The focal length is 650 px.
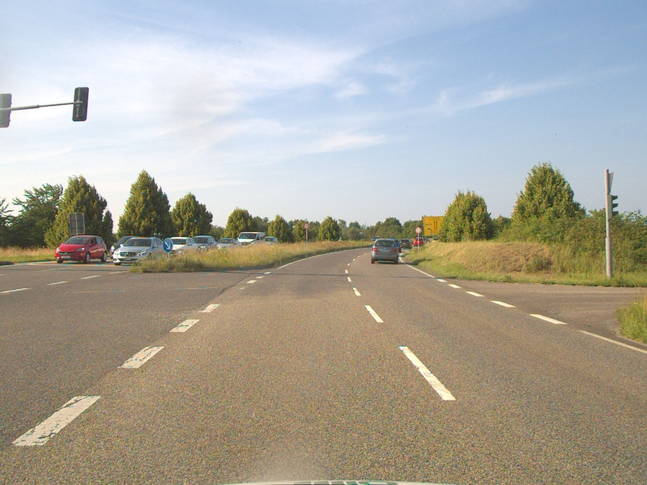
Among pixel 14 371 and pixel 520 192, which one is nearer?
pixel 14 371

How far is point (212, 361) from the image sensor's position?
8.11 m

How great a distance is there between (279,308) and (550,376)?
302 inches

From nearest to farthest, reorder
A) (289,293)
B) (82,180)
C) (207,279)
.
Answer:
1. (289,293)
2. (207,279)
3. (82,180)

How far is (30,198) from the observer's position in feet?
254

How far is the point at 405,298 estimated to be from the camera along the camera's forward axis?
17.5 m

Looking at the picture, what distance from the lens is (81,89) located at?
27.7 metres

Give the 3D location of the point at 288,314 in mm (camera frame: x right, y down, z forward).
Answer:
(-723, 1393, 13280)

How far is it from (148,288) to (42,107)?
41.5 feet

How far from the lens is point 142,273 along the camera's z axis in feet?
86.9

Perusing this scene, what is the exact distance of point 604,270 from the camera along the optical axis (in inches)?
1093

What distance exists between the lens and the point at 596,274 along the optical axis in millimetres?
25681

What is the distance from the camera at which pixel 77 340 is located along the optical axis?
31.7 feet

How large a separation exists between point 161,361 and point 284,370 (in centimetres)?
159

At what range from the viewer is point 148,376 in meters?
7.22

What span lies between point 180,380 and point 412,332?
5.02 m

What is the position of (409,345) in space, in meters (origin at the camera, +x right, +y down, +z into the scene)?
(1.27, 1.44, 9.63)

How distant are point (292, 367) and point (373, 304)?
26.5 ft

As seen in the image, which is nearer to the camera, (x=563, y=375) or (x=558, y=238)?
(x=563, y=375)

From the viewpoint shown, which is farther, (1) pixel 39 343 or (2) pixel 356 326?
(2) pixel 356 326

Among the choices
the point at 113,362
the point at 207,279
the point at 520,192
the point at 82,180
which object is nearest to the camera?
the point at 113,362

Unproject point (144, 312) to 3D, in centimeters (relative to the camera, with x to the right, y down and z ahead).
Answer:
(-365, 136, 1330)

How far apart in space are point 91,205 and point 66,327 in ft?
191
